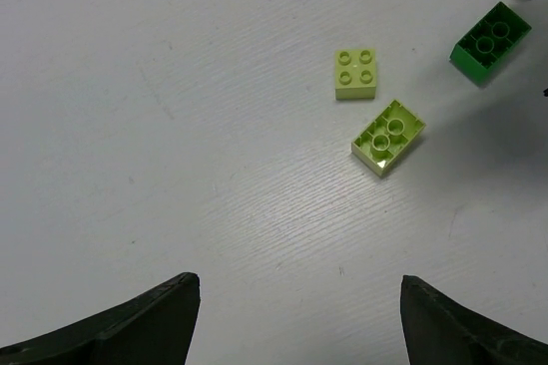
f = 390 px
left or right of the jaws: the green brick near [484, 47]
right
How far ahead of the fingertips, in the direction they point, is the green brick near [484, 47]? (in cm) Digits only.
22.1
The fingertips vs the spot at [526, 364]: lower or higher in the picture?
higher
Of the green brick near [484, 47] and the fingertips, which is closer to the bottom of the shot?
the fingertips
